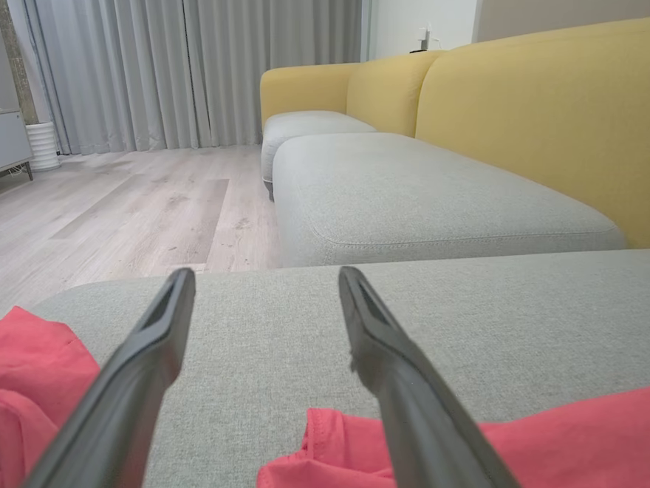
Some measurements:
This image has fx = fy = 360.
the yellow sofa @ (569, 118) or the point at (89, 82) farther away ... The point at (89, 82).
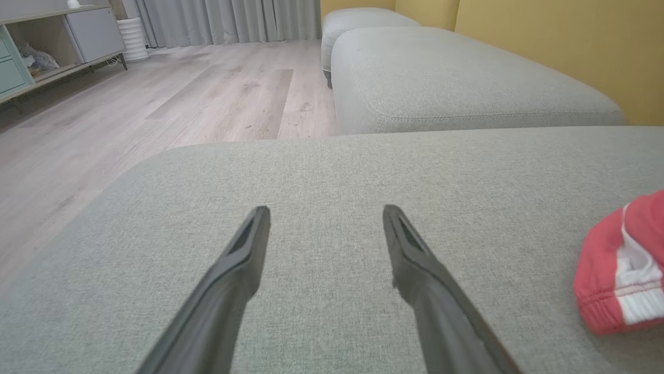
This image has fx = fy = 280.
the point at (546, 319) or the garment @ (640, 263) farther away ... The point at (546, 319).
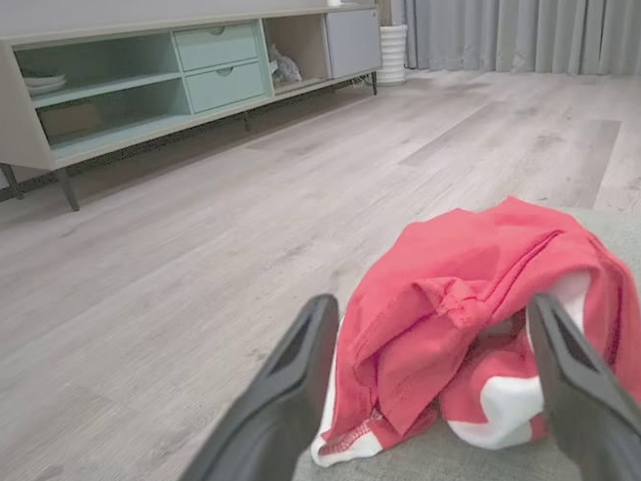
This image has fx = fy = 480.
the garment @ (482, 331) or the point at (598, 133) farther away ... The point at (598, 133).
